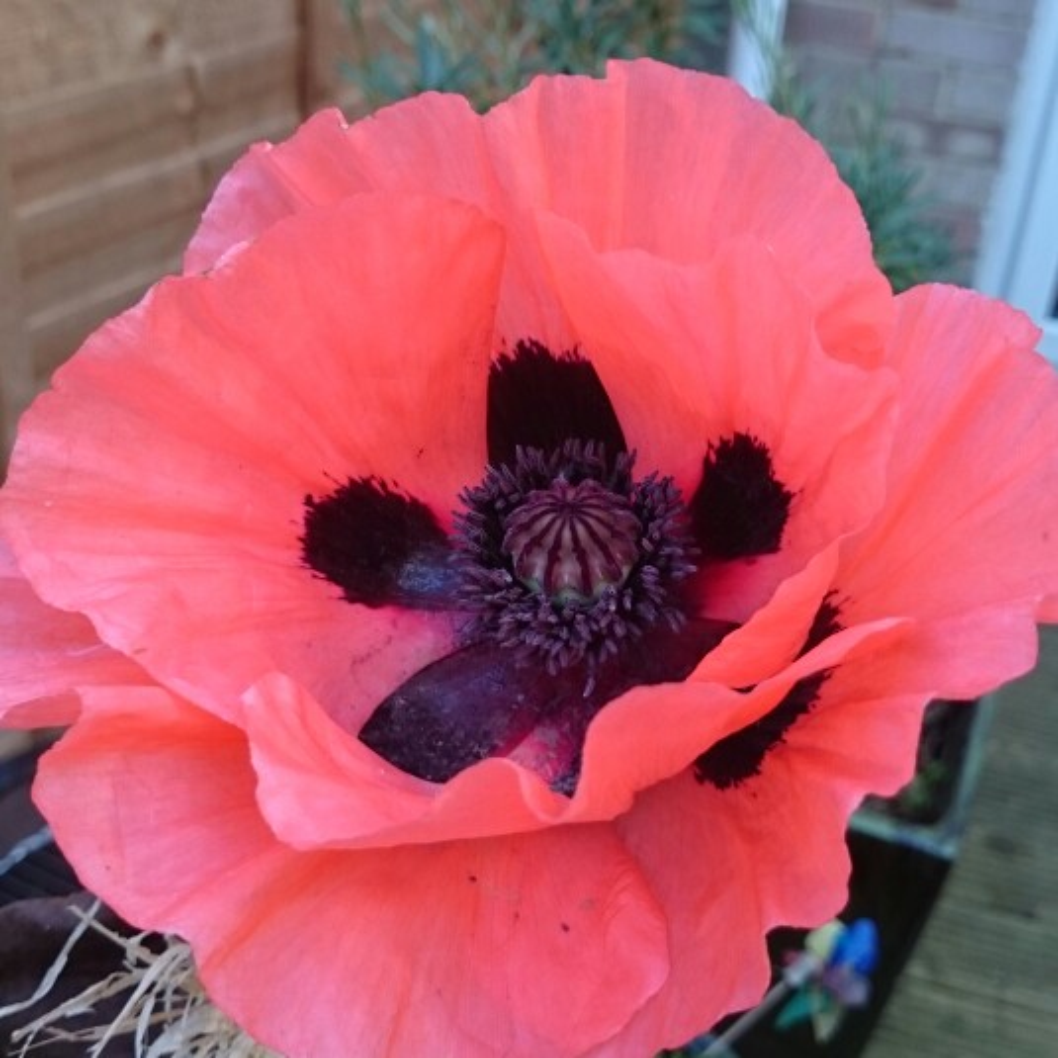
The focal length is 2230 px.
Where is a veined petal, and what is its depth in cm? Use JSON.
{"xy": [590, 178], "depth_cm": 29.9}
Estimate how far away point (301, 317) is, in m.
0.297
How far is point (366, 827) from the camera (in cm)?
26.0
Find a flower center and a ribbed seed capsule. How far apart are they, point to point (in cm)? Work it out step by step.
Flower center: pixel (572, 556), depth: about 33.4 cm
Ribbed seed capsule: pixel (572, 540), depth: about 33.3 cm
Difference across the image: about 0.2 cm
Depth difference = 33.4 - 33.3 = 0.1 cm
Distance = sqrt(difference across the image^2 + depth difference^2) = sqrt(0.2^2 + 0.1^2) = 0.2 cm
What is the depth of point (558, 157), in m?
0.301
